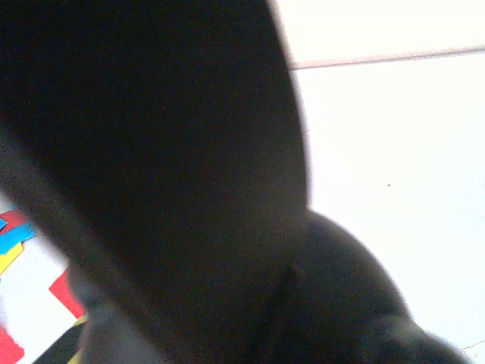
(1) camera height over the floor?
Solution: The camera is at 11.3 in.
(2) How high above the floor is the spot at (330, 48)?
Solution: Its height is 0.8 in.
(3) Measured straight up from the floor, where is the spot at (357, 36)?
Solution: It's 1.3 in up.
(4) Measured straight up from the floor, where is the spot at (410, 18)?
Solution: Its height is 2.1 in.
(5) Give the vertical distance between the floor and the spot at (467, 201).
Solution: It's 0.0 in up.
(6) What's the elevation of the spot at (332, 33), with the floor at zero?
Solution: It's 1.7 in up.
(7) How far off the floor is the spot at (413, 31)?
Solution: Its height is 1.2 in.
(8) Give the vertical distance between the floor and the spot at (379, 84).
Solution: It's 0.0 in up.
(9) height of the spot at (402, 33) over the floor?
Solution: It's 1.2 in up.
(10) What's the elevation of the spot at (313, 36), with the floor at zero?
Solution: Its height is 1.6 in.
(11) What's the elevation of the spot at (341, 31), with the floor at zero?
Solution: Its height is 1.8 in.
